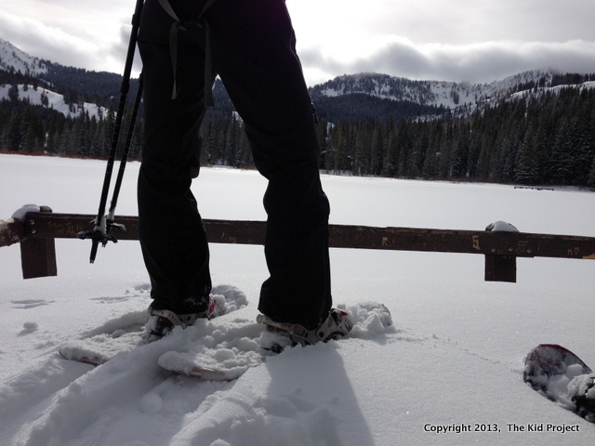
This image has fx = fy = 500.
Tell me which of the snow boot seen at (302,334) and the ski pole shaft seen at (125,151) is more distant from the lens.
ski pole shaft
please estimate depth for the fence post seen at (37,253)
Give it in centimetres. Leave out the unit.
248.8
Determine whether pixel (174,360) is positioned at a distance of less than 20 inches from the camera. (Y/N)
N
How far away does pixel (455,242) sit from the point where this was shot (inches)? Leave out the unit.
97.7
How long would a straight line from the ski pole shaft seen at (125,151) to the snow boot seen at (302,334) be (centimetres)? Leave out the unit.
89.7
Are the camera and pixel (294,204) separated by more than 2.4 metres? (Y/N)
N
